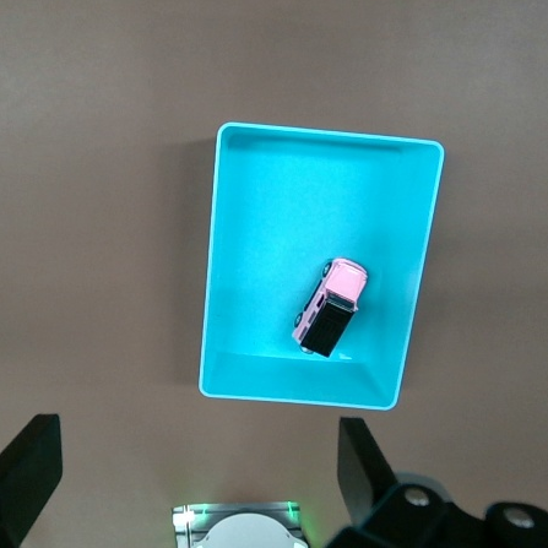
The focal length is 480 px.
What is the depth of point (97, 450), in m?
0.71
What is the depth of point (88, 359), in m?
0.67
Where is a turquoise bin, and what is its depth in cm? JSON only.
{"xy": [304, 197], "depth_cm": 60.7}
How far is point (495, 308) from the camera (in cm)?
64.8
